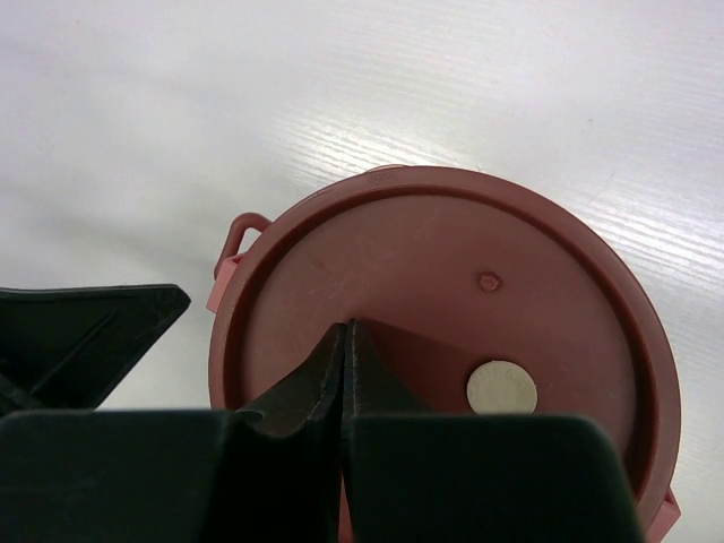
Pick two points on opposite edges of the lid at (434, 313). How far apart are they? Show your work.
Physical size ≈ 13.2 cm
Edge pixels: (242, 260), (676, 380)
Size in the image = √((676 - 242)² + (380 - 260)²) = 450 px
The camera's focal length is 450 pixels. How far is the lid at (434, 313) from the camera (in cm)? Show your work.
Depth = focal length · physical size / size in the image = 450 · 13.2 / 450 = 13.2 cm
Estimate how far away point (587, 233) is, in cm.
12.3
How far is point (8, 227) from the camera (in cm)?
40.0
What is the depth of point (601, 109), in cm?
25.6
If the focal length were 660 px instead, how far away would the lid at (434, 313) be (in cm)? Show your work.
Depth = focal length · physical size / size in the image = 660 · 13.2 / 450 = 19.4 cm
